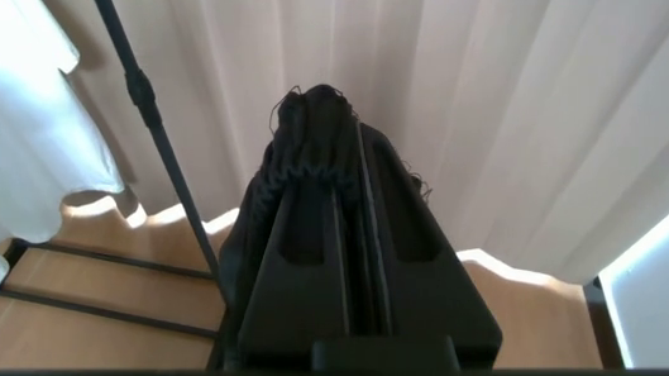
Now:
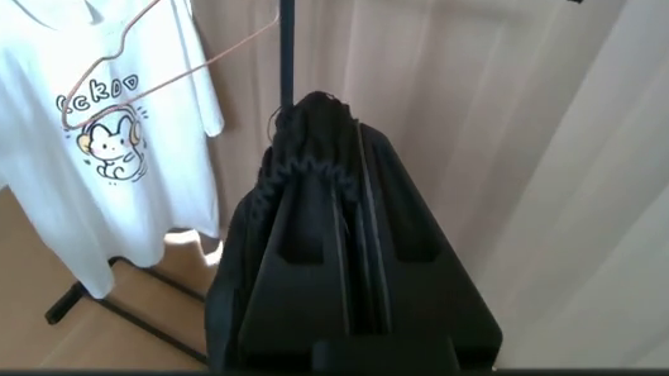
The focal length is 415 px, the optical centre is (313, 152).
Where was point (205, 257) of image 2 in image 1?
[126, 221]
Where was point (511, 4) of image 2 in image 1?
out of view
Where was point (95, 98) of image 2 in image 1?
out of view
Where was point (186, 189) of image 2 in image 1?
[64, 142]
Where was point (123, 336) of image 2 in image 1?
[50, 323]
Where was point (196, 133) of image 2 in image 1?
[47, 72]
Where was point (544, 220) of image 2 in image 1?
[440, 76]
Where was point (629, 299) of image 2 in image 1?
[535, 138]
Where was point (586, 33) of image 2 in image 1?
out of view
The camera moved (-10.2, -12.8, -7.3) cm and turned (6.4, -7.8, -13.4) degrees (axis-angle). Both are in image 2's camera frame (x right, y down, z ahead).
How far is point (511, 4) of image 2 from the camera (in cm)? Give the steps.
In image 1: out of view, so can't triangulate
Estimated depth ≈ 63.1 cm
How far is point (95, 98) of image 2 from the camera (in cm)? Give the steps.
In image 1: out of view, so can't triangulate
Estimated depth ≈ 79.3 cm
